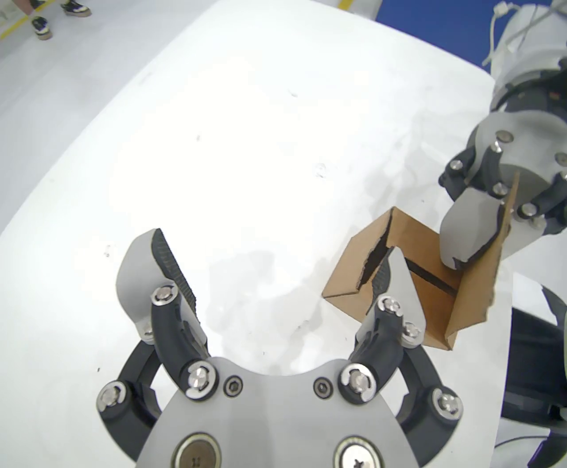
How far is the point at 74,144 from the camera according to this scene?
0.849 feet

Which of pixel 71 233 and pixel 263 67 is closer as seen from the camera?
pixel 71 233

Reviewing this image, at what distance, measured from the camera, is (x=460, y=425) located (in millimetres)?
193

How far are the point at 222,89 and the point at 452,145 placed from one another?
36.1 cm

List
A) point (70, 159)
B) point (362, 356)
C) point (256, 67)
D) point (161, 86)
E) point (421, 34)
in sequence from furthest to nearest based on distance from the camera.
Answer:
point (421, 34)
point (256, 67)
point (161, 86)
point (70, 159)
point (362, 356)

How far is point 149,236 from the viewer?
88 millimetres

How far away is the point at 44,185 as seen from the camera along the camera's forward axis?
0.237 metres

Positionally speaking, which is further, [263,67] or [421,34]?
[421,34]

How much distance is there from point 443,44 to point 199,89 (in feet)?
3.548

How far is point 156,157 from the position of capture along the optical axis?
0.262 meters

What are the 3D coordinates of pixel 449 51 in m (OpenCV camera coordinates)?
(0.717, -0.772, 0.782)

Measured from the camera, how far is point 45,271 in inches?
8.17

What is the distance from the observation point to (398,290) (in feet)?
0.295

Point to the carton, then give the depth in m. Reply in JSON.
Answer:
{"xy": [435, 306], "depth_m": 0.143}

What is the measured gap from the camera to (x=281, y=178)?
26.8 centimetres

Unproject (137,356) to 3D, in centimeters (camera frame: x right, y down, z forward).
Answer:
(-5.3, 4.5, 7.8)

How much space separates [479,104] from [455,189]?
1.254 ft

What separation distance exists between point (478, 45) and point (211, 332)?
51.80 inches
